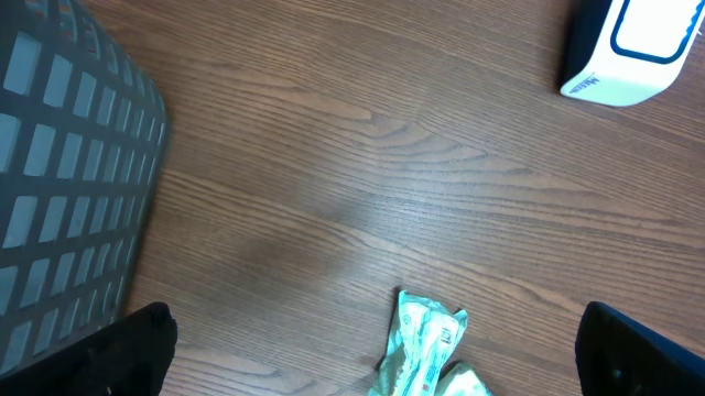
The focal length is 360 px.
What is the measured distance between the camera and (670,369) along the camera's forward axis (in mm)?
65

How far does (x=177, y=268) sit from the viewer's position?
361 millimetres

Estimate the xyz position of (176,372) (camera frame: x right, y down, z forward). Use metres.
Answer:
(-0.180, 0.175, 0.359)

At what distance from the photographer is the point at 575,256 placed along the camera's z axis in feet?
1.289

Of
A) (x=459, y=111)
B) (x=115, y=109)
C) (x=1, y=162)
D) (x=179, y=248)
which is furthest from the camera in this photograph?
(x=459, y=111)

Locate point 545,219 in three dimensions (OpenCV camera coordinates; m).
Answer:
(0.210, 0.022, 0.391)

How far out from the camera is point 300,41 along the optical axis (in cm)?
37.4

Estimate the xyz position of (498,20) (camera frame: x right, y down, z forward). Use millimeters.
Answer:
(158, -197, 391)

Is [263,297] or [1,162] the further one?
[263,297]

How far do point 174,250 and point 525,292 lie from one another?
1.225 ft

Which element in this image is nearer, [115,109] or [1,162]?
[1,162]

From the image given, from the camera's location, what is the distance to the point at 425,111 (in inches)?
15.08

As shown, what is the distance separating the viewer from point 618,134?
0.399 meters

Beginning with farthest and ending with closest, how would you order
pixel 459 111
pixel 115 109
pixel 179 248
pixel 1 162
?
pixel 459 111
pixel 179 248
pixel 115 109
pixel 1 162

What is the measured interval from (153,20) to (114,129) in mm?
193

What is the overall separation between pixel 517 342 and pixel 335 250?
8.75 inches

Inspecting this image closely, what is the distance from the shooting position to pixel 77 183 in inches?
8.32

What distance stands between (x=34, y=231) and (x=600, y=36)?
0.456 meters

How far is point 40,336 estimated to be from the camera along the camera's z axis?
0.699ft

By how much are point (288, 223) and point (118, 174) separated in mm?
158

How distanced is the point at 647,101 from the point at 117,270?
0.568 m

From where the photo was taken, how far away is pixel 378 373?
0.370 metres

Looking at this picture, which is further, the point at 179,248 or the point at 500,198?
the point at 500,198
